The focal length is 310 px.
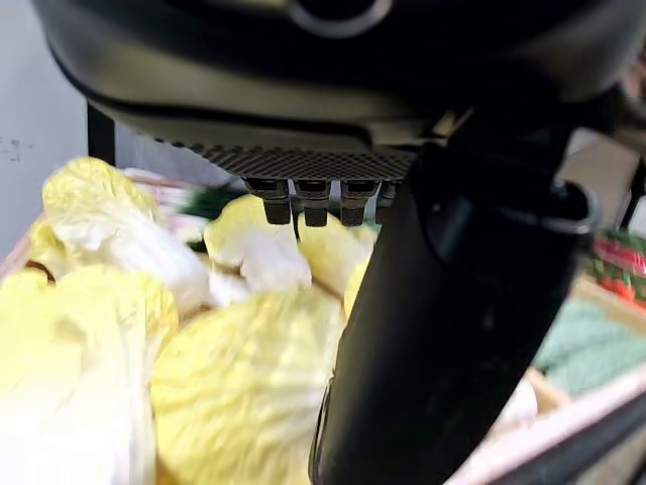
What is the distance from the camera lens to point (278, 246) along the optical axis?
32.7 centimetres

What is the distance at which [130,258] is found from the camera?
0.260 metres

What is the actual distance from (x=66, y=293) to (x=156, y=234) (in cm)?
11.4

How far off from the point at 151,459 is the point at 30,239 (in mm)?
237

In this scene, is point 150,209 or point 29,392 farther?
point 150,209

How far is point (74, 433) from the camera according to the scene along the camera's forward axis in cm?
11.5

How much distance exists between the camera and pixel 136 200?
30.3 centimetres

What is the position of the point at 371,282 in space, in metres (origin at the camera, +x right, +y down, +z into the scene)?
(0.007, 0.006, 0.067)

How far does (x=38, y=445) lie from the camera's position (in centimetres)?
10.8

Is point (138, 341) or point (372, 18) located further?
point (138, 341)

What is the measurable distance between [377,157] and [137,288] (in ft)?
0.651

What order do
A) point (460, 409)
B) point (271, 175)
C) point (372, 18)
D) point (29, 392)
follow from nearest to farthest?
point (372, 18) → point (460, 409) → point (271, 175) → point (29, 392)

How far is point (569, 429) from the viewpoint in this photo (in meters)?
0.201

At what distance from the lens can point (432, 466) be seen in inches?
2.93

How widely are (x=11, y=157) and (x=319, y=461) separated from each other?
0.720 metres

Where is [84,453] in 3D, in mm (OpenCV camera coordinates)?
(-93, 72, 111)

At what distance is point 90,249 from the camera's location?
0.262 meters

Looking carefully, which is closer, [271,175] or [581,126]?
[581,126]

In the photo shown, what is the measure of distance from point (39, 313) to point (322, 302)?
163mm

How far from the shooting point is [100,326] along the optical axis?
0.162 metres

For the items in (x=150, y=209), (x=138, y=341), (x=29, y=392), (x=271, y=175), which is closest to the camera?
(x=271, y=175)

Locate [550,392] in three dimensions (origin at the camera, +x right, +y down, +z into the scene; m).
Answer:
(0.153, 0.098, 0.223)
